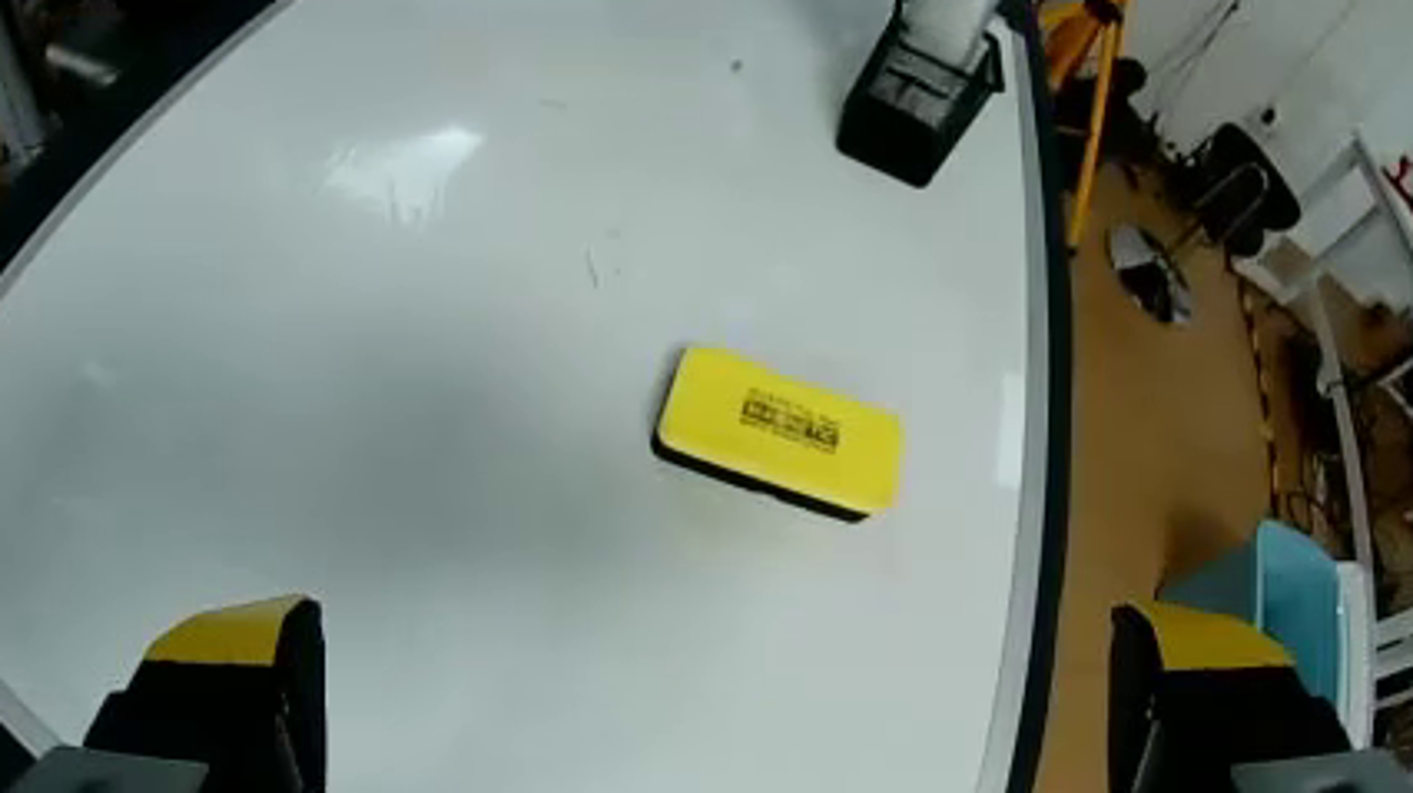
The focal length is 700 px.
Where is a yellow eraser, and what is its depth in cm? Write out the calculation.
Pixel: (747, 426)
Endpoints: (667, 396), (896, 473)
Span in the image = √((896 - 667)² + (473 - 396)²) = 242 px
True span ≈ 10.9 cm
Depth = focal length × true span / span in the image = 700 × 10.9 / 242 = 31.5 cm
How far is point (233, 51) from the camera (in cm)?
36.8
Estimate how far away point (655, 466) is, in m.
0.305
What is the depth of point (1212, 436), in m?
1.577
